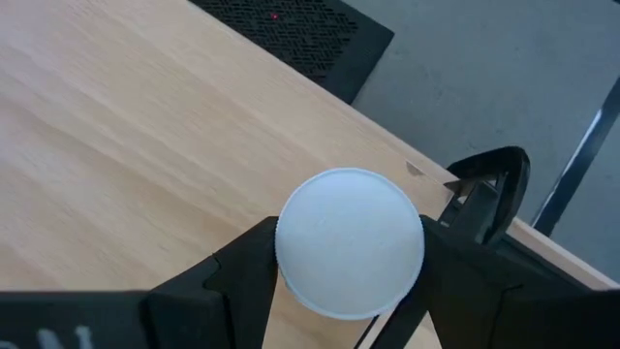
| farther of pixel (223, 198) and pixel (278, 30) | Pixel (278, 30) |
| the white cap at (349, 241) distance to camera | 0.089 m |
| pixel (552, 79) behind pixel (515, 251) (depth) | 0.960 m |
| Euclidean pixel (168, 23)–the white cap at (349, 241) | 0.152 m |
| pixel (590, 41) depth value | 1.264 m |
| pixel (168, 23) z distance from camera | 0.165 m |
